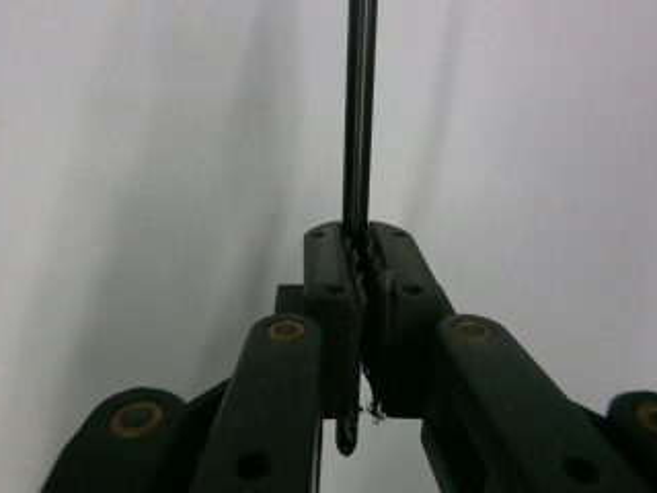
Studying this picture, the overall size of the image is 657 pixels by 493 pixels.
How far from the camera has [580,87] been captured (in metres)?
0.16

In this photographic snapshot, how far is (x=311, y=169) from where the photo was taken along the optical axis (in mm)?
158

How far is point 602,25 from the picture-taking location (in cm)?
16.3

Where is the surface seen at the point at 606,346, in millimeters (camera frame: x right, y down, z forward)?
(97, 35, 158)

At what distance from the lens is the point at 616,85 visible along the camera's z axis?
0.531 feet

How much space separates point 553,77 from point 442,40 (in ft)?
0.14

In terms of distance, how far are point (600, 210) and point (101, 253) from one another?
17.8 cm

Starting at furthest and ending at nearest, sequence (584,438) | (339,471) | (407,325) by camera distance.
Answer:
(339,471)
(407,325)
(584,438)

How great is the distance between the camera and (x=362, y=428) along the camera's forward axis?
0.15 meters

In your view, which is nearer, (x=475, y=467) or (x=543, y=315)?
(x=475, y=467)

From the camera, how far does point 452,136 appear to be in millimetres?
160

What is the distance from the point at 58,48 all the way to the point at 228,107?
6.7cm

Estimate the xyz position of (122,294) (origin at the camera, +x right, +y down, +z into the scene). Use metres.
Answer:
(-0.074, 0.017, 0.155)

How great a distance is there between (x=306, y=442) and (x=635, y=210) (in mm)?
159

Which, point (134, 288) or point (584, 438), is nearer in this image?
point (584, 438)

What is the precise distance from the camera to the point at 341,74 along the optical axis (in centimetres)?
15.9

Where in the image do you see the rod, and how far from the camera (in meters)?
[360,114], 0.098 meters

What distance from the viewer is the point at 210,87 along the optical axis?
158 millimetres
